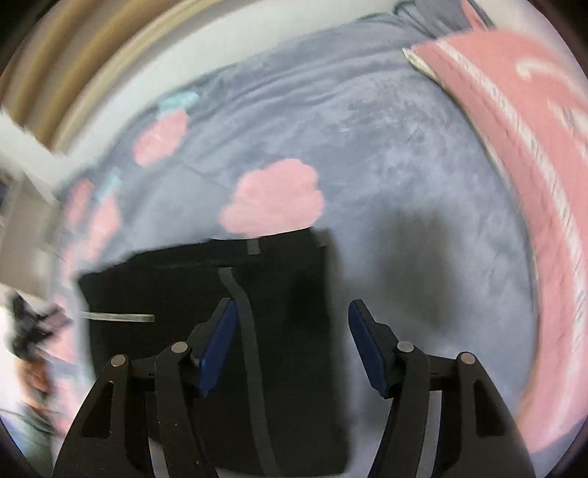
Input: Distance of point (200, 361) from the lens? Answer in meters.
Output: 0.069m
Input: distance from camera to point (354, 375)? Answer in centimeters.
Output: 19.8cm
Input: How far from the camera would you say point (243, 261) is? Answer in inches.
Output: 10.7in
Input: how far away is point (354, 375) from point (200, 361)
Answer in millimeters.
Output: 185mm
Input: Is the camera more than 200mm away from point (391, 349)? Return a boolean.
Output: false
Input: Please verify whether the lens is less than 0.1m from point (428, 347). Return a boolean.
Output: false
